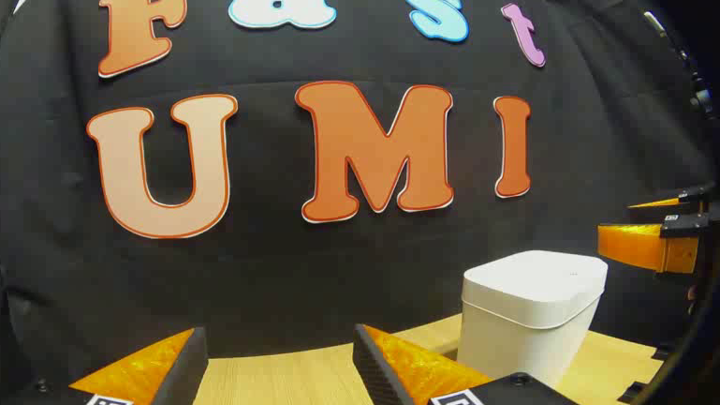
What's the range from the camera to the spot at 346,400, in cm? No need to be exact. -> 50 centimeters
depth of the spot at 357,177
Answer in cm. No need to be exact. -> 60 centimeters
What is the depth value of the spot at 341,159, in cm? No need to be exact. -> 58 centimeters
